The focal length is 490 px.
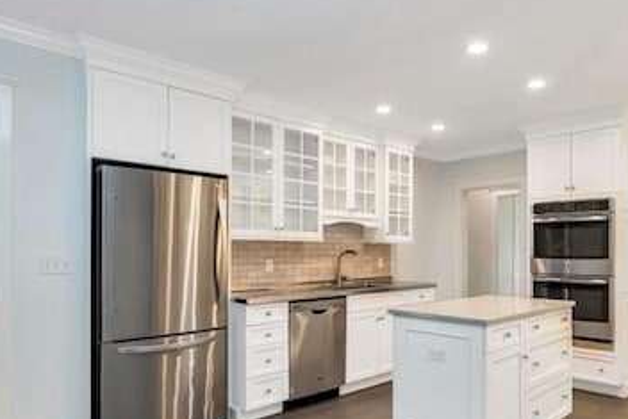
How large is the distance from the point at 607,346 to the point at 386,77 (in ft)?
9.72

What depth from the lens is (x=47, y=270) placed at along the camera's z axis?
3.03 m

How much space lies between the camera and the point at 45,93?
3120 millimetres

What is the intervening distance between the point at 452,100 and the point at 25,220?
125 inches

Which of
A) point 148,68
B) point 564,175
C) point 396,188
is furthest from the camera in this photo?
point 396,188

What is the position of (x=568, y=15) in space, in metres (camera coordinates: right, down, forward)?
(1.34, -1.01, 2.54)

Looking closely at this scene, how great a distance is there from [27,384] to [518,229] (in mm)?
5987

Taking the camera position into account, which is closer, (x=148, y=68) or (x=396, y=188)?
(x=148, y=68)

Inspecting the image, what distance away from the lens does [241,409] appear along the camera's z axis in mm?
3519

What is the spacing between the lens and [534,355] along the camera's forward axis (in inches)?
112

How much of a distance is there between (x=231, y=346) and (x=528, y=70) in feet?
9.54

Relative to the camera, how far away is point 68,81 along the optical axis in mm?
3198

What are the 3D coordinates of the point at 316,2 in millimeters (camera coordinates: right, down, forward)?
(31, -1027, 2569)

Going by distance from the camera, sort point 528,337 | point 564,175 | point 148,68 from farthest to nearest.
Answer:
point 564,175
point 148,68
point 528,337

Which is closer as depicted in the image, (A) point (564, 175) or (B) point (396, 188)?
(A) point (564, 175)

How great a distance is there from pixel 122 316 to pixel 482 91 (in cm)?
306

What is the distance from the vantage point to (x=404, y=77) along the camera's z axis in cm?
360

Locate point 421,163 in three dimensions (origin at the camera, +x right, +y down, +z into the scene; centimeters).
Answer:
(139, -57, 614)

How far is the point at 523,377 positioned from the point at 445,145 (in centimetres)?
349

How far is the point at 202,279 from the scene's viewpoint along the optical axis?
11.3 feet

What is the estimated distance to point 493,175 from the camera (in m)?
5.72

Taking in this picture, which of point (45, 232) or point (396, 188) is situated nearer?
point (45, 232)

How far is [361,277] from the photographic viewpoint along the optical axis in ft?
17.5
